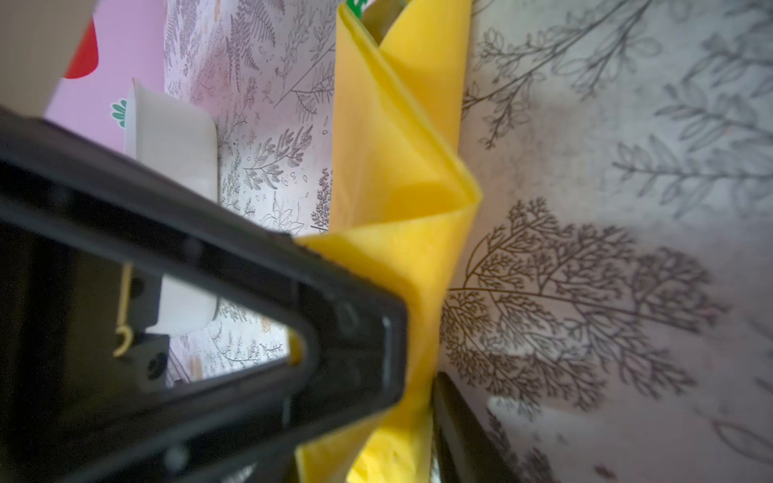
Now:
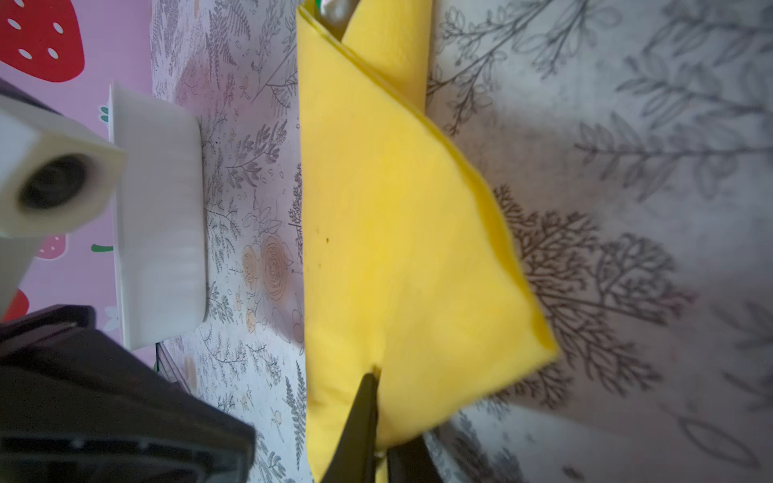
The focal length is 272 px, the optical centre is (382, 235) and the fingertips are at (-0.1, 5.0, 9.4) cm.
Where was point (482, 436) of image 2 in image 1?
[512, 436]
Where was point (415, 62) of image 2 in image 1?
[451, 76]
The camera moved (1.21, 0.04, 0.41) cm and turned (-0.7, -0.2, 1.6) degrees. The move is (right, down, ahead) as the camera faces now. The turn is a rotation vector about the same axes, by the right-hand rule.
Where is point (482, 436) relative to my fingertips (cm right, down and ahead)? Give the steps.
Match in image 1: (512, 436)
Lens distortion: small
Without the rotation = (512, 436) rotated by (0.7, 0.2, -1.6) degrees = (517, 428)
Parallax in x = 517 − 482 = 35 px
Pixels from centre = 517 − 382 = 135 px
Depth = (focal length × move right − pixels from centre × move ahead) / parallax = (272 × 1.21 − 135 × 0.41) / 35 = (329.12 − 55.35) / 35 = 273.77 / 35 = 7.8 cm
Right of the camera ≈ 2.9 cm
Down from the camera ≈ 5.4 cm
From the fingertips = (right, down, depth) − fingertips = (2.9, 5.4, 7.8) − (-0.1, 5.0, 9.4) = (3.0, 0.4, -1.6) cm
Would closing now pinch that exact spot? maybe
